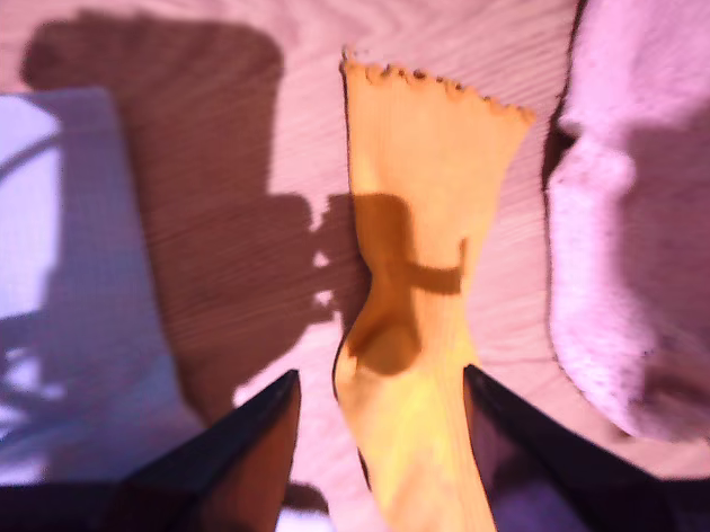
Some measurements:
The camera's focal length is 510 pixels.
Q1. Estimate how far from the lens pixel <108, 112> is. (in centimeters)
A1. Approximately 17.6cm.

Q2. Which is nearer in depth, pixel <98, 153> or pixel <693, 471>?
A2. Pixel <98, 153>.

Q3. whether pixel <163, 419> is farther from the viewer than pixel <441, 103>
(Y/N)
A3. N.

